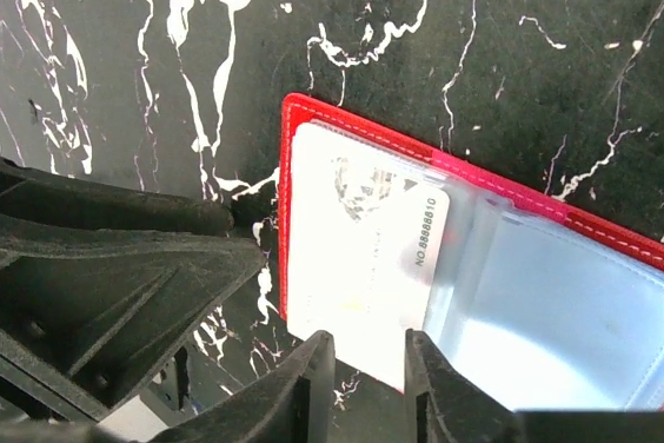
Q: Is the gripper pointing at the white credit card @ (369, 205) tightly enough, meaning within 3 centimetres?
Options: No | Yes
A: Yes
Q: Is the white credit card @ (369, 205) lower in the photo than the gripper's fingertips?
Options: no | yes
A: no
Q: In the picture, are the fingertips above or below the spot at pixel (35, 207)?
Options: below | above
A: below
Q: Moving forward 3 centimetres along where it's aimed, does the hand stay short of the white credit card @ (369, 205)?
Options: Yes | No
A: Yes
